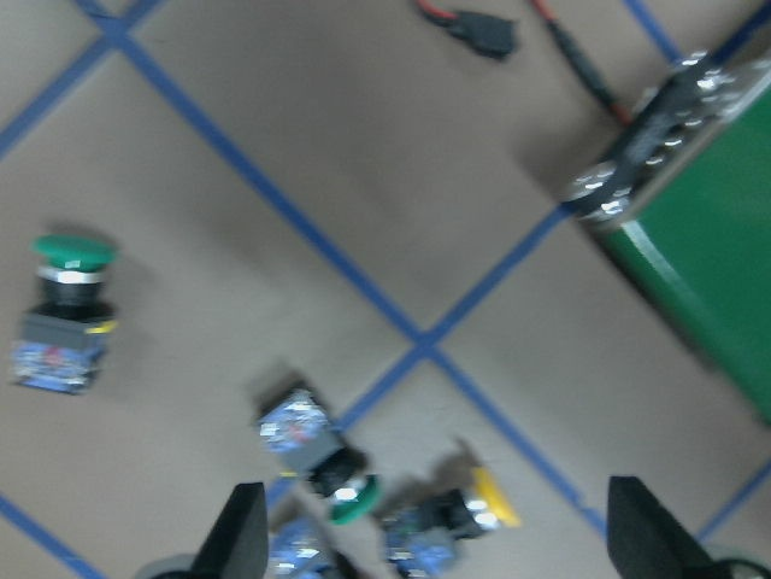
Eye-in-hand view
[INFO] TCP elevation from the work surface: 0.182 m
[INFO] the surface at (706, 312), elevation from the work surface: 0.072 m
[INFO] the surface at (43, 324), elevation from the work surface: 0.030 m
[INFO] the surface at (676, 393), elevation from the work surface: 0.000 m
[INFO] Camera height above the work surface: 0.329 m
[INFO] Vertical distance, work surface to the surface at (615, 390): 0.000 m
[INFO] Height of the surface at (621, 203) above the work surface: 0.068 m
